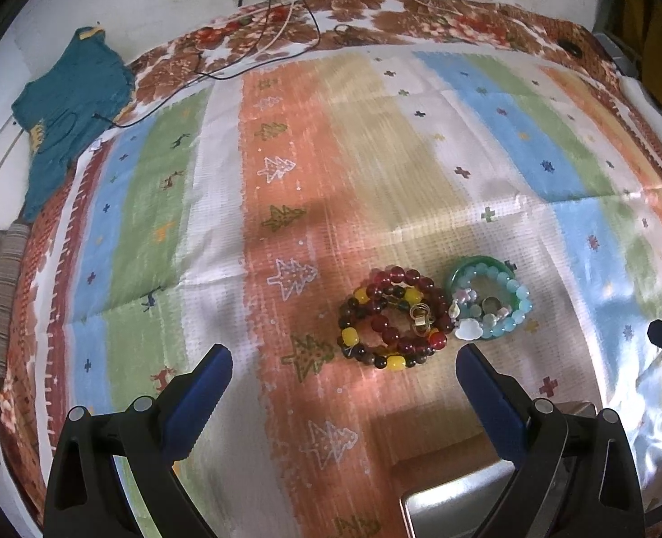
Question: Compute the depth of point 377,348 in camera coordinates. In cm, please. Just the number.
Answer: 20.0

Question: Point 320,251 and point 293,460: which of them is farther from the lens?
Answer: point 320,251

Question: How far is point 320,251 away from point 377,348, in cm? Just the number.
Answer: 9.4

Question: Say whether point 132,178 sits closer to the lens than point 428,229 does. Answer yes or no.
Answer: no

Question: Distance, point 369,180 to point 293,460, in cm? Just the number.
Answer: 25.4

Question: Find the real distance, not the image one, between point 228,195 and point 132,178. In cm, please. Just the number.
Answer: 19.7

